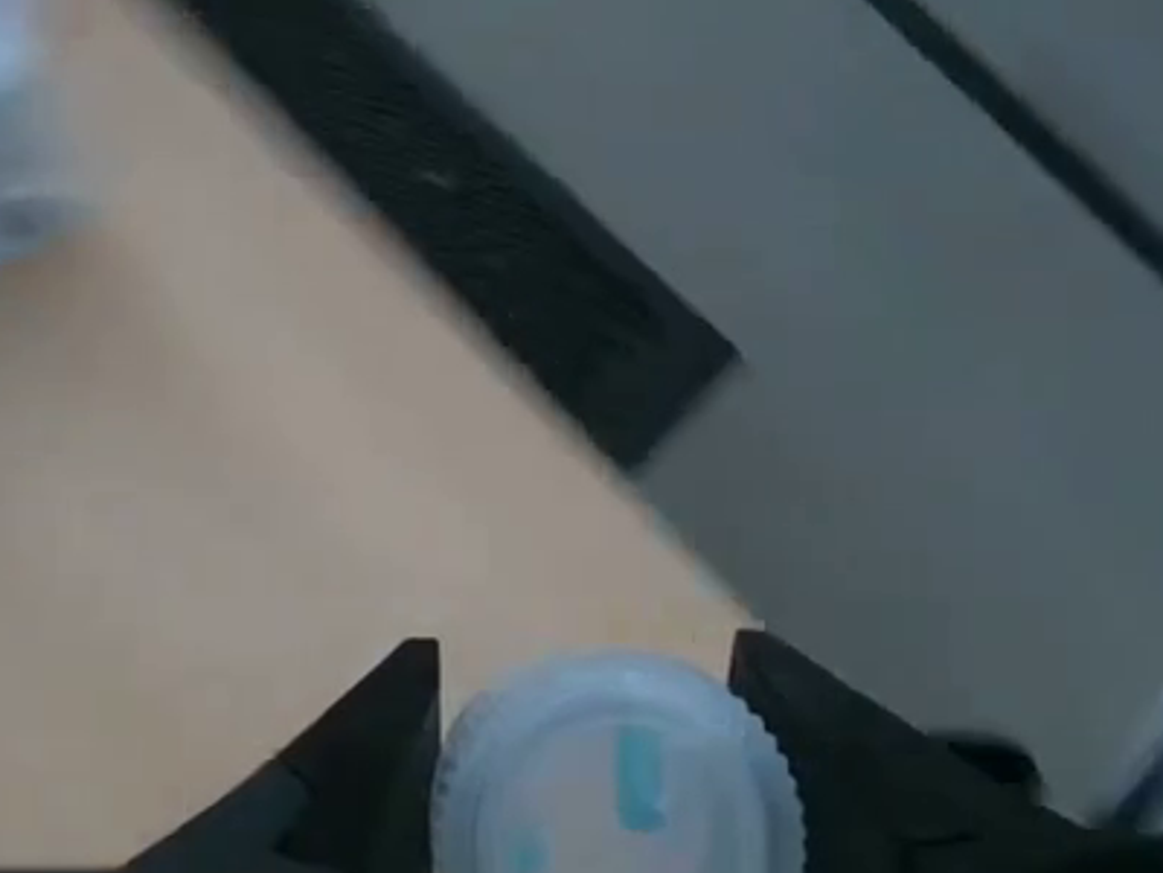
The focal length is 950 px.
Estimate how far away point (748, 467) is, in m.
1.267
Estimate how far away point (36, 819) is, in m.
0.200
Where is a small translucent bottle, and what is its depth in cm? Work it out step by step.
Location: (623, 839)
Endpoints: (434, 843), (803, 843)
Apparent size = 803 - 434 = 369 px
Physical size ≈ 2.9 cm
Depth = focal length × physical size / apparent size = 950 × 2.9 / 369 = 7.5 cm
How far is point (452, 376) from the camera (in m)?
0.241
